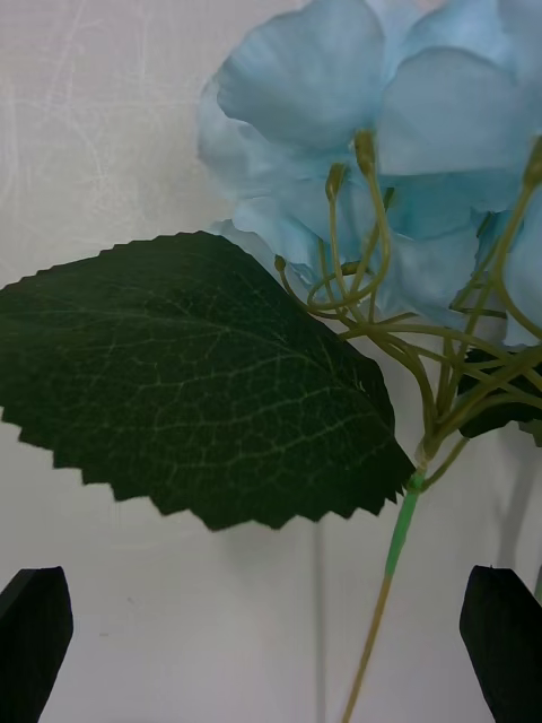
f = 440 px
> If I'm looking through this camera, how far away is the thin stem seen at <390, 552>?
17.5 cm
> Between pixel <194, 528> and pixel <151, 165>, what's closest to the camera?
Pixel <151, 165>
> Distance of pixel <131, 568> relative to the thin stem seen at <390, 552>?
10.7 cm
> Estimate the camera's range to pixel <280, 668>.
19.0 cm
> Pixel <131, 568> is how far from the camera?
18.4 cm
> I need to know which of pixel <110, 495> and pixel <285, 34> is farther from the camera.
Pixel <110, 495>
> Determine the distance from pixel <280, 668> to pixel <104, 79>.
23.9 cm
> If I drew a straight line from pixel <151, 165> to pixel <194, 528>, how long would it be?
13.8 cm
